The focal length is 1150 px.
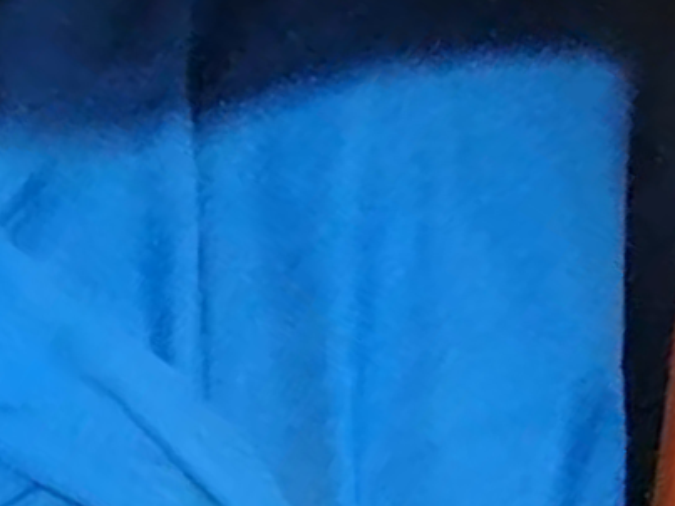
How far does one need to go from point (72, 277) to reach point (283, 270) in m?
0.100

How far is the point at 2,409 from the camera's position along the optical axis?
497 mm

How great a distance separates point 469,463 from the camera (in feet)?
1.830

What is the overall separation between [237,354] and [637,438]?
205 millimetres

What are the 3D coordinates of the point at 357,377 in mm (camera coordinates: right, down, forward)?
(10, 59, 555)

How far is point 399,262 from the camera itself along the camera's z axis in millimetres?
566

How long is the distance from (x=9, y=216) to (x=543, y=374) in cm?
26.6

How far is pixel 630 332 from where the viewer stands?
590mm

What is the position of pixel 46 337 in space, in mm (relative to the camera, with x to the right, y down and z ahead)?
(-129, 36, 520)

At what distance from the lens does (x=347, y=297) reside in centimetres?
55.9

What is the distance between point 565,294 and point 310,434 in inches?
5.81

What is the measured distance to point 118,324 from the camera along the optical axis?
542 millimetres

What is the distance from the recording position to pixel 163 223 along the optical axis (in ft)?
1.871

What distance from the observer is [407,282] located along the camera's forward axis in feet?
1.855

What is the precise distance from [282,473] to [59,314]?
0.124 m

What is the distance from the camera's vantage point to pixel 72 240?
546mm

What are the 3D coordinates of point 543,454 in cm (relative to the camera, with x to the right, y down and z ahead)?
(10.0, 9.6, 56.1)

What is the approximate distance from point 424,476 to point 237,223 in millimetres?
152
